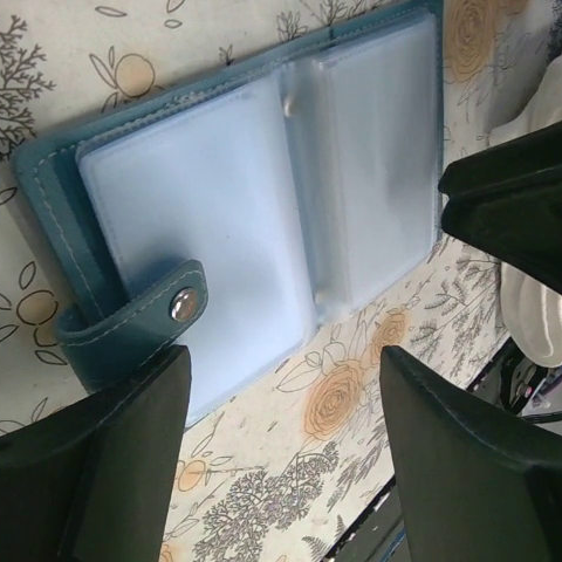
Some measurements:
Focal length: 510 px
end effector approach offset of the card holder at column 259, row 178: 0.036 m
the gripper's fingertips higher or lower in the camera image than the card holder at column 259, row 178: lower
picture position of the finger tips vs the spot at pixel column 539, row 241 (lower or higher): lower
